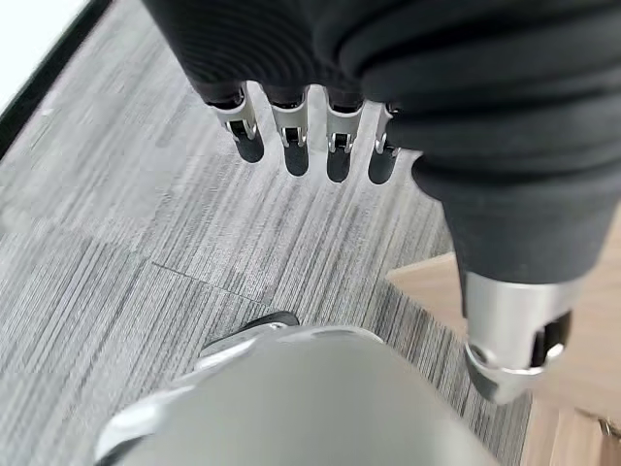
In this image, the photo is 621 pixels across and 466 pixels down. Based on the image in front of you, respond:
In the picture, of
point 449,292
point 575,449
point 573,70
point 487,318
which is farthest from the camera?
point 575,449

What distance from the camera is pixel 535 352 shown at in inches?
3.03

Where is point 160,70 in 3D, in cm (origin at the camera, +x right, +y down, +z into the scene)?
(-34.8, -39.7, 68.2)

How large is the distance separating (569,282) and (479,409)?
2.235 ft

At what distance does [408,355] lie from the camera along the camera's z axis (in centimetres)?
60.0

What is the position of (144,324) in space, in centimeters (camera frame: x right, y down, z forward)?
(-33.3, 14.5, 58.8)

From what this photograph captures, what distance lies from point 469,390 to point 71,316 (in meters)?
0.778

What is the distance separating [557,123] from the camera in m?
0.044

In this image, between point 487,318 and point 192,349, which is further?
point 192,349

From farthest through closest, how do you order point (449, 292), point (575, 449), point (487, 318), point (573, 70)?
point (575, 449) → point (449, 292) → point (487, 318) → point (573, 70)

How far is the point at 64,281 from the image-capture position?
0.583 m

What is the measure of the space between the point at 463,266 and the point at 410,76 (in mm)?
44

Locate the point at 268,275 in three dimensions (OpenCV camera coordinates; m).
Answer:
(-0.103, 0.054, 0.634)

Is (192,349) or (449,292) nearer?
(449,292)

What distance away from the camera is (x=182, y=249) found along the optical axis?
622mm

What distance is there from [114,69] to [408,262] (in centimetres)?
75.6

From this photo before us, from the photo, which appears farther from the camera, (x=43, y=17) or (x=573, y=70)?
(x=43, y=17)

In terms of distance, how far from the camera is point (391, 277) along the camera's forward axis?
0.591 meters

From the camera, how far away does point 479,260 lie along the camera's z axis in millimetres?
66

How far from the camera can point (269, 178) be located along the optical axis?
67.2cm

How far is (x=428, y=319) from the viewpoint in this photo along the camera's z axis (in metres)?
0.615

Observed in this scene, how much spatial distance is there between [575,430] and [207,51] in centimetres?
80.3

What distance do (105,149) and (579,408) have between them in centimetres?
102.2
